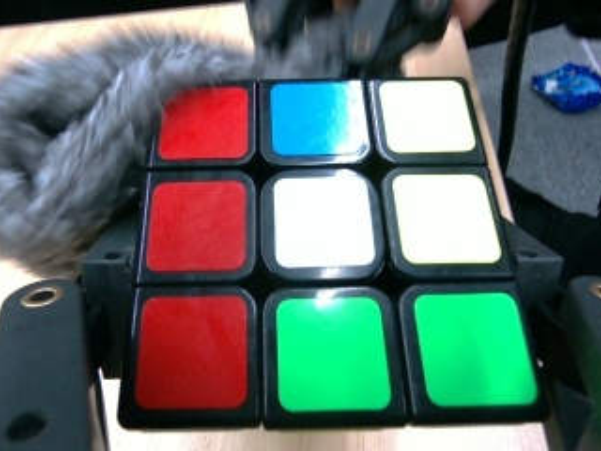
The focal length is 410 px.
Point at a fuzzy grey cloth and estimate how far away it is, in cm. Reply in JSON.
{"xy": [44, 170], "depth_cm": 9.6}
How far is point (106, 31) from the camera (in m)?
0.457
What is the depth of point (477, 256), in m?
0.070
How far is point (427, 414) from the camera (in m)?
0.060
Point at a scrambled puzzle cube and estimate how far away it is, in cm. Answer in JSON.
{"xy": [325, 248], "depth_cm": 7.2}
